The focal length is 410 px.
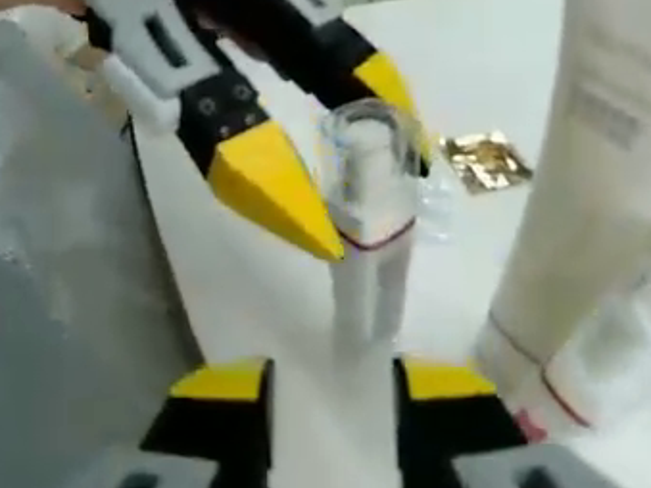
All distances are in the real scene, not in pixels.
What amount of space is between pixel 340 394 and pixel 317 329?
0.128 feet

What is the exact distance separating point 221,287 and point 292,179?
5.25 inches

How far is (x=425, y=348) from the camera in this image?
0.646 feet

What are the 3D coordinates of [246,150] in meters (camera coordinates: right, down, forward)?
(-0.023, -0.026, 0.112)

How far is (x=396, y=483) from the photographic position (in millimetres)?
154

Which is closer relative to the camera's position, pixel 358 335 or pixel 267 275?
pixel 358 335

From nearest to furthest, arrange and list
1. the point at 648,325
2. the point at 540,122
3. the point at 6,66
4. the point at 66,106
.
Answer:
the point at 648,325 < the point at 6,66 < the point at 66,106 < the point at 540,122

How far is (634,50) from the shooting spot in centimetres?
6.8

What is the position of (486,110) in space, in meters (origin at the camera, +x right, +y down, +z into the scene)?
(0.150, -0.120, 0.337)

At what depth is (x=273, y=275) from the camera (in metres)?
0.235

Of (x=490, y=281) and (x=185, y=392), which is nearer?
(x=185, y=392)

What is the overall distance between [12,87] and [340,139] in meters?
0.248

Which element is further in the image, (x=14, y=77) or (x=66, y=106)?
(x=66, y=106)

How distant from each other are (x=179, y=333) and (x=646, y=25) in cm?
25.6

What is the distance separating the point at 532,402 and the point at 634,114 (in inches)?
3.59

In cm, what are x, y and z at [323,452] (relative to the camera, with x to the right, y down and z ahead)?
(-0.1, 9.6, 16.6)

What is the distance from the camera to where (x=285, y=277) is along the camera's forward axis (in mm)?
234

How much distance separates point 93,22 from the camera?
0.109 m

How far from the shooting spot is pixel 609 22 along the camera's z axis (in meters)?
0.071

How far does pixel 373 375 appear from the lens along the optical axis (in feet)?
0.625

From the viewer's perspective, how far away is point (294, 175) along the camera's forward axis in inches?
4.59

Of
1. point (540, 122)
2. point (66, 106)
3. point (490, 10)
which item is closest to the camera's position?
point (66, 106)

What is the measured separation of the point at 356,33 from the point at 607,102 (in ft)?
0.319
